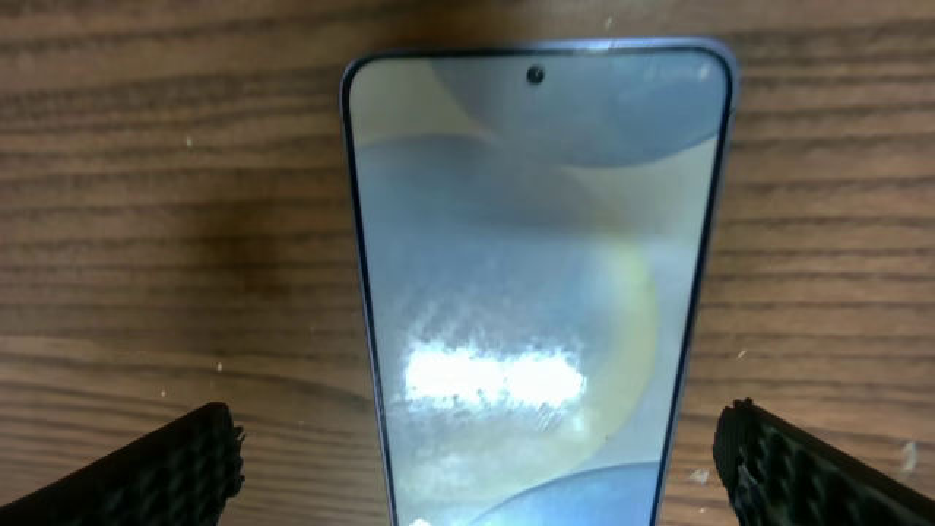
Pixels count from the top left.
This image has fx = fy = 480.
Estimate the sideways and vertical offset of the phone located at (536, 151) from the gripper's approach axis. 1.4 cm to the right; 5.1 cm up
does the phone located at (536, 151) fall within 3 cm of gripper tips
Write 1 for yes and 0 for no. 0
